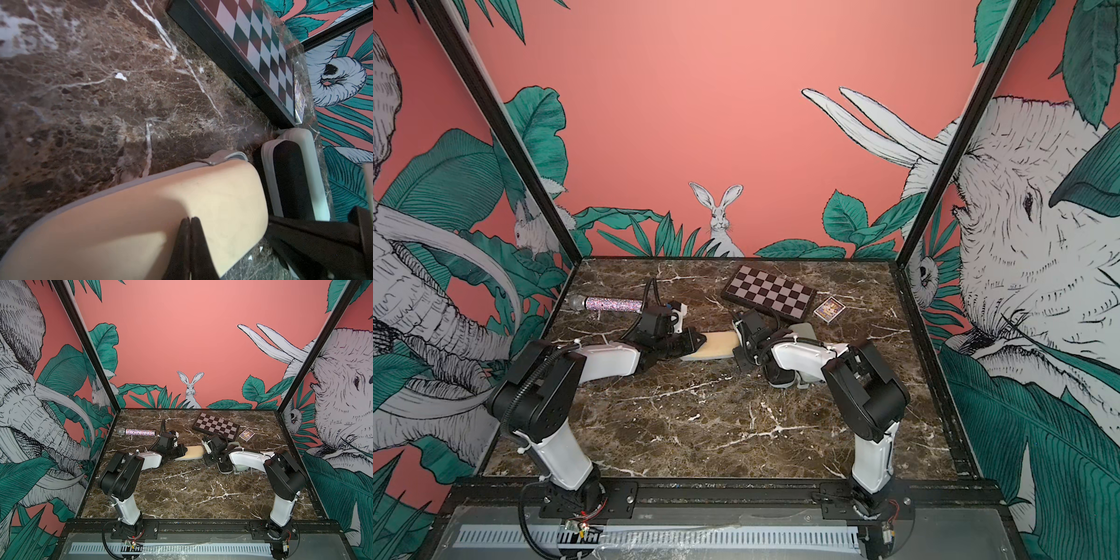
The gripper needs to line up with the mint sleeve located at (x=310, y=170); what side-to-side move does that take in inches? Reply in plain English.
For the mint sleeve located at (x=310, y=170): 8.0 inches to the right.

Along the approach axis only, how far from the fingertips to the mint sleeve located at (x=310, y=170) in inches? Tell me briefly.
5.6 inches in the pointing direction.

